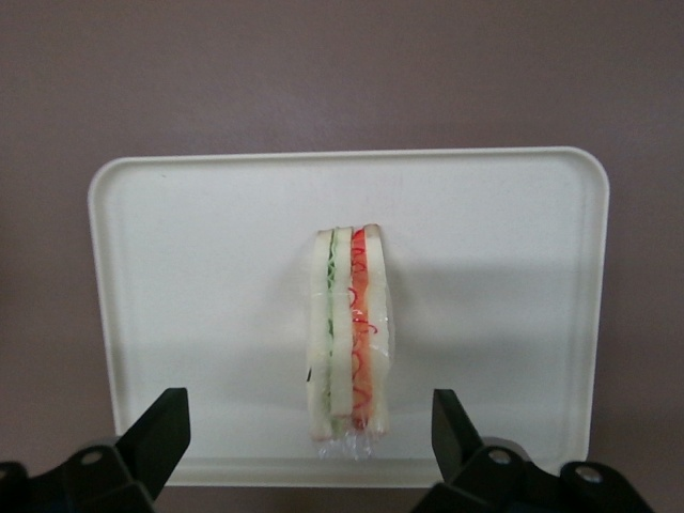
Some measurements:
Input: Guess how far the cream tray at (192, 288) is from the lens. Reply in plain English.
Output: About 12.8 in.
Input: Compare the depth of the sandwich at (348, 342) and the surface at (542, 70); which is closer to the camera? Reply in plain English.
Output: Looks like the sandwich at (348, 342).
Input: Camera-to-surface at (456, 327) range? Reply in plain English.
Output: It's 12.6 in away.
